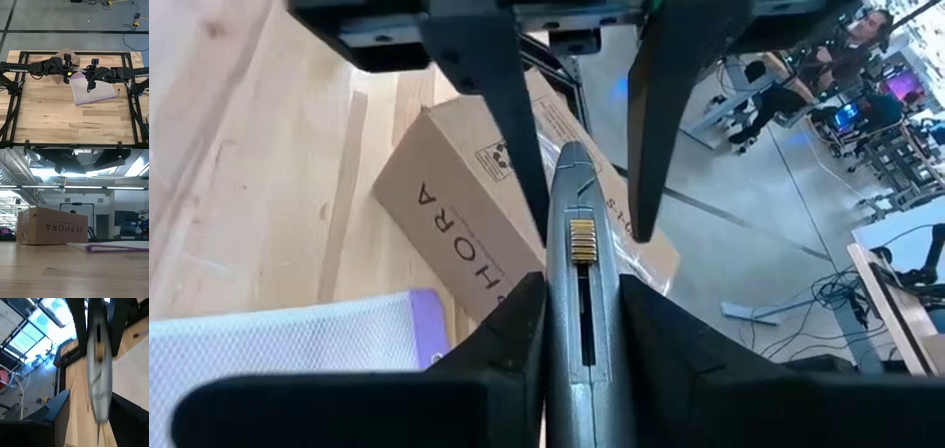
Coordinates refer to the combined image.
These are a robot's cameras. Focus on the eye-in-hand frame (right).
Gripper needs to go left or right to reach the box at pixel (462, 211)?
Left
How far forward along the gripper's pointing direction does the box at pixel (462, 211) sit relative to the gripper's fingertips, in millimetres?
215 mm
